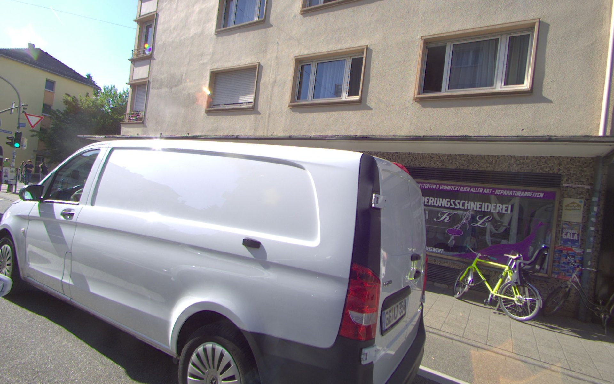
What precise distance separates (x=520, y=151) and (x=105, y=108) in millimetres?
41572

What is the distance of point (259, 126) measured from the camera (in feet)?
32.9

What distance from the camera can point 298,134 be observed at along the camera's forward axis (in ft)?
30.4

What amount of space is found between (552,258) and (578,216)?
88 cm

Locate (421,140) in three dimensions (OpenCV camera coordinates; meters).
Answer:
(2.23, -1.14, 6.25)

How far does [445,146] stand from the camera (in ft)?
21.3

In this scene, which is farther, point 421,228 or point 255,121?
point 255,121

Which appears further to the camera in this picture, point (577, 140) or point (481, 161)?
point (481, 161)

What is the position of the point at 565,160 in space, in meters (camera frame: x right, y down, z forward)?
(4.93, -0.73, 6.05)

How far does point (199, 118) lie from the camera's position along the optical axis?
1154 centimetres

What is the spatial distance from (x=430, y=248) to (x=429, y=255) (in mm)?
161

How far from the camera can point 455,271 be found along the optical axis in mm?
6876

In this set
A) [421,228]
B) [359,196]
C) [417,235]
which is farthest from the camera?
[421,228]

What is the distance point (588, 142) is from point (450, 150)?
2.26 m

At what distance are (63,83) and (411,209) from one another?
48.9 m

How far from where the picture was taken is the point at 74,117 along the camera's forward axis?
33.6 metres

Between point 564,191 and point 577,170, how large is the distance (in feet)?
1.36

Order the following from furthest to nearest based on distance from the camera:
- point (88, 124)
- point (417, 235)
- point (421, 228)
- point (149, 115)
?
point (88, 124) → point (149, 115) → point (421, 228) → point (417, 235)

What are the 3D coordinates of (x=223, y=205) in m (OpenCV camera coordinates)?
(-0.59, 0.03, 2.18)

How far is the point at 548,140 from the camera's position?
17.1 feet

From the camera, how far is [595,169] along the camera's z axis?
581 centimetres

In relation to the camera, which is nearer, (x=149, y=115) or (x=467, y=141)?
(x=467, y=141)

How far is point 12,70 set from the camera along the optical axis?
34.1 metres
